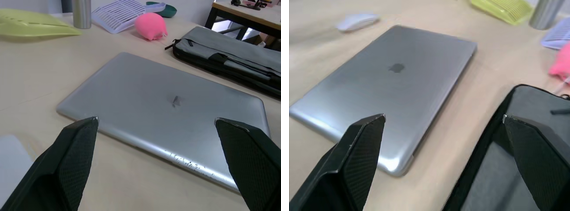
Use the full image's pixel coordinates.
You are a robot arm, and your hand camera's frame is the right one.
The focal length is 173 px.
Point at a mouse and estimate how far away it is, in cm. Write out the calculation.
Position in the image: (357, 21)
Endpoints: (336, 27), (376, 14)
Size in pixels = √((376 - 336)² + (27 - 14)²) = 42 px
True size ≈ 11.2 cm
Depth = focal length × true size / size in pixels = 173 × 11.2 / 42 = 46.1 cm
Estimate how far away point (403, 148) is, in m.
0.208
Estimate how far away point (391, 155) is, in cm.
20.1
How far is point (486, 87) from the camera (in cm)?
29.4
